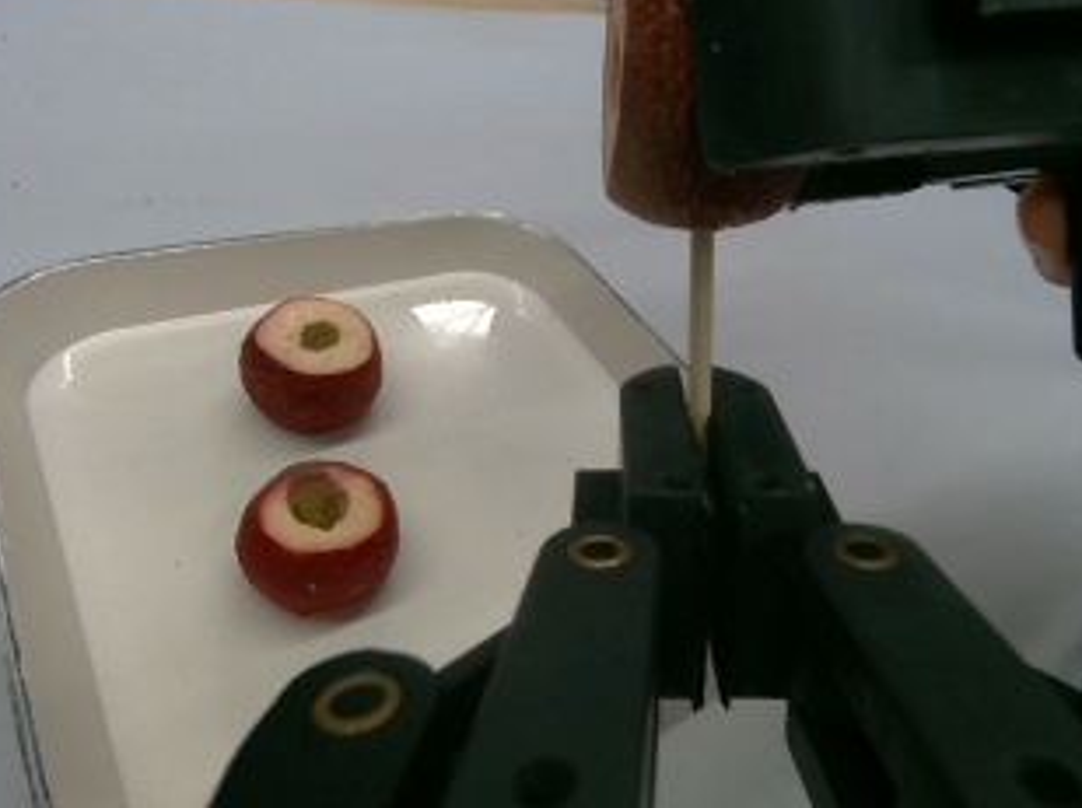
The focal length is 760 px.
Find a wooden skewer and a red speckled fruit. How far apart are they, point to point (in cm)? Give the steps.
Wooden skewer: pixel (705, 309), depth ≈ 9.0 cm
Red speckled fruit: pixel (316, 529), depth ≈ 13.9 cm
Offset across the image ≈ 7.4 cm
Depth offset = 13.9 - 9.0 = 4.9 cm
Distance = sqrt(offset across the image^2 + depth offset^2) = sqrt(7.4^2 + 4.9^2) = 8.9 cm
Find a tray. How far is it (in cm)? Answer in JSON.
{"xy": [127, 449], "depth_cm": 16.3}
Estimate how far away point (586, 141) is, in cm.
34.0
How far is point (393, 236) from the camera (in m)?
0.222
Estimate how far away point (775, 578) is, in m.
0.075
